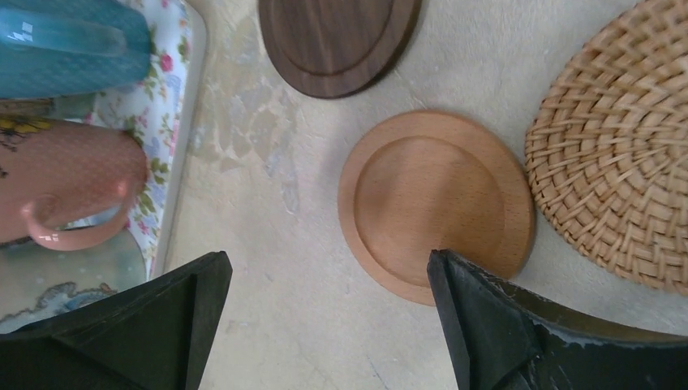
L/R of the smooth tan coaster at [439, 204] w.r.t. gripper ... Right.
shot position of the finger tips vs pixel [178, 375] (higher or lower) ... Higher.
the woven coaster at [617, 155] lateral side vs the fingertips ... Right.
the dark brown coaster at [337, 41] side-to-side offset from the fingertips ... Right: 0.2 cm.
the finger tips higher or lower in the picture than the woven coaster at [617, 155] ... Lower.
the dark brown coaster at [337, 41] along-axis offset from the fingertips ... 8.3 cm.
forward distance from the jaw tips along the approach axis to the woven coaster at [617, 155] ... 0.8 cm.
